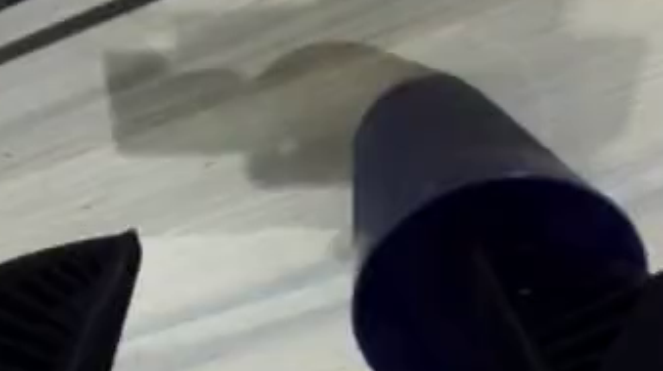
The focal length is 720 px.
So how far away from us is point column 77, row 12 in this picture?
Roughly 24.6 cm.

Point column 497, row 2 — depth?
Estimated at 25.6 cm.

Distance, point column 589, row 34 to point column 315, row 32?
Looks like 9.9 cm.

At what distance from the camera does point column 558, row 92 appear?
I'd say 27.3 cm.

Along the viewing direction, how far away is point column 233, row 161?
That's 27.6 cm.

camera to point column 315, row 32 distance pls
Somewhere near 25.5 cm.

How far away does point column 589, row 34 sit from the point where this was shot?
That's 26.3 cm.

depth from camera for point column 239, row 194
Around 28.3 cm.

